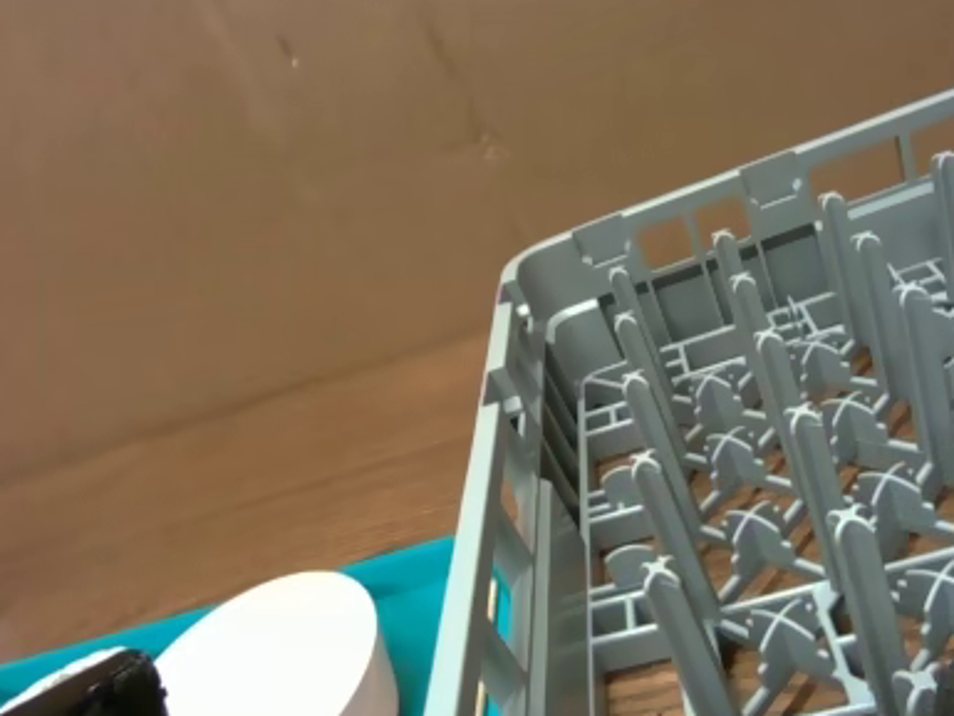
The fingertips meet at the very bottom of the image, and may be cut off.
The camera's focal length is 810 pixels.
Where does the teal tray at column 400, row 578 sit laterally compared with the fingertips (millimeters)? left: 76 mm
How much reach is still needed along the approach axis to get level with the teal tray (millimeters)? about 261 mm
